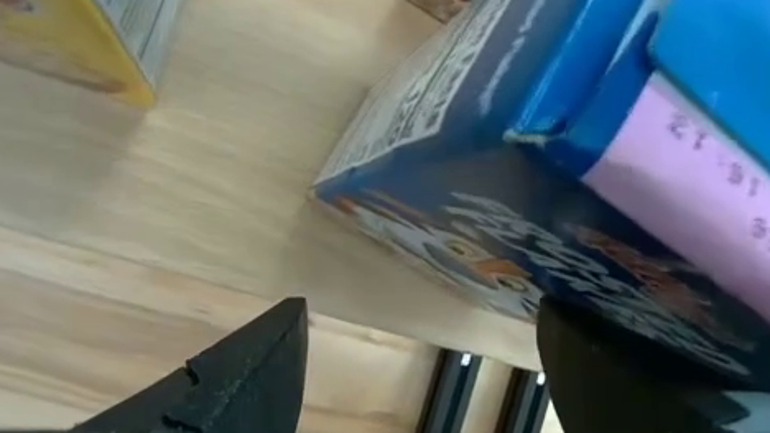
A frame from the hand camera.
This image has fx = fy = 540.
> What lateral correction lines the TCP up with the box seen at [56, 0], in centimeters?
From here, 5.9 cm to the left.
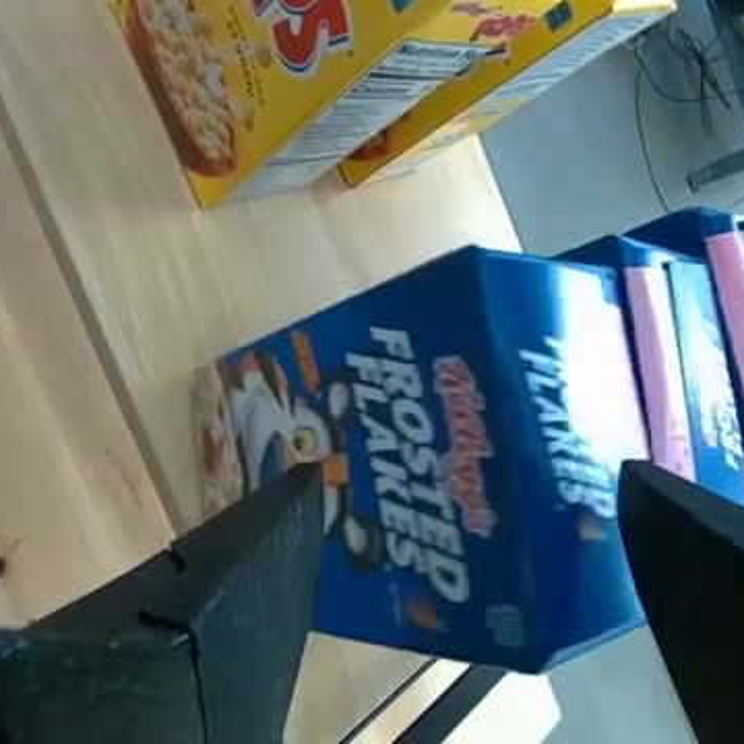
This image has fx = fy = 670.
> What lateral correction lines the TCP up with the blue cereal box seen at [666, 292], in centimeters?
From here, 4.4 cm to the right.
